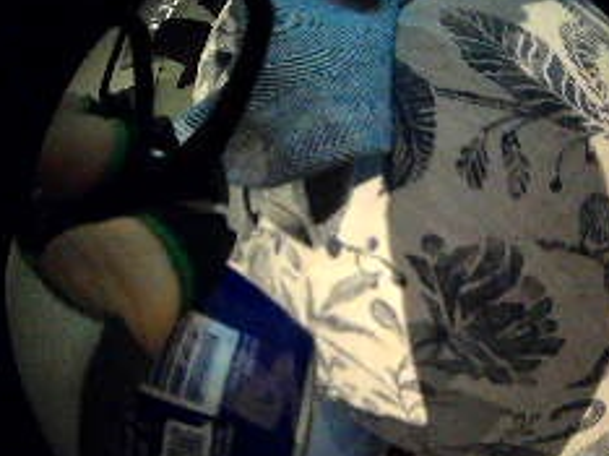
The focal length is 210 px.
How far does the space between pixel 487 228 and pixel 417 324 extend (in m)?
0.07

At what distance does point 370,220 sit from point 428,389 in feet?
0.43

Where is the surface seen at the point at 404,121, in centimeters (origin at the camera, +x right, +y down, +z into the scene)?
(4.7, -5.6, 9.2)

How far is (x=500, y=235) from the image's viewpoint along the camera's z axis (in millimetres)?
66

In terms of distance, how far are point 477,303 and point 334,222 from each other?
4.04 inches

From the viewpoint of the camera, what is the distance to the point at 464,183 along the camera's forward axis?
7.6cm

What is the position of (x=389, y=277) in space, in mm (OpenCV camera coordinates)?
(51, 30, 120)

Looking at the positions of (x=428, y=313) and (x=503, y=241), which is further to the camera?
(x=428, y=313)

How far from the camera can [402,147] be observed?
0.317 ft

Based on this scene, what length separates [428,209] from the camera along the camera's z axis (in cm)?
9.3

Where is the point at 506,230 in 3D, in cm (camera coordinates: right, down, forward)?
(8.6, -0.2, 6.4)

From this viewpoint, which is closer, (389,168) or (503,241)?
(503,241)

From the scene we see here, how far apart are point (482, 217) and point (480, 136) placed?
37 millimetres

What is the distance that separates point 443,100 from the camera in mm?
74

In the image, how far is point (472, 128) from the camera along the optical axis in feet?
0.22

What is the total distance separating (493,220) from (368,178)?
0.07m

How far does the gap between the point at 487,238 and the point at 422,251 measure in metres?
0.04

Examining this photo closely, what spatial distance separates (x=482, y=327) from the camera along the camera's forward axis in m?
0.07

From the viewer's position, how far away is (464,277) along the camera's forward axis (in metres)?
0.08

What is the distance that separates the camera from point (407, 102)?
0.09 meters

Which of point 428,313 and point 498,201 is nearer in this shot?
point 498,201
